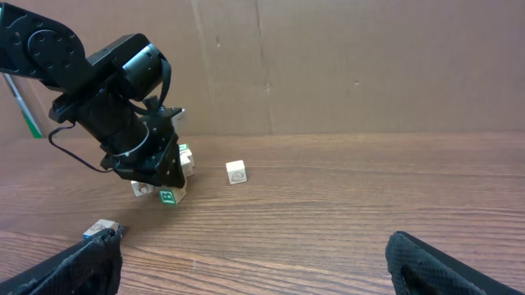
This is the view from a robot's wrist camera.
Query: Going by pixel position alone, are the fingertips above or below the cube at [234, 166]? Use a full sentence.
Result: The fingertips appear below the cube at [234, 166] in the shot.
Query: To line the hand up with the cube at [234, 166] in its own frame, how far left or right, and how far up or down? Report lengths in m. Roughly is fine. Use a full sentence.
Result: Aligning the claw with the cube at [234, 166] in the tool frame takes 0.05 m left and 0.16 m down.
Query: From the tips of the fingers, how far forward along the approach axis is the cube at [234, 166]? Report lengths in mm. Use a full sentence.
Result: The cube at [234, 166] lies ahead of the gripper tips, along the gripper axis, by 339 mm.
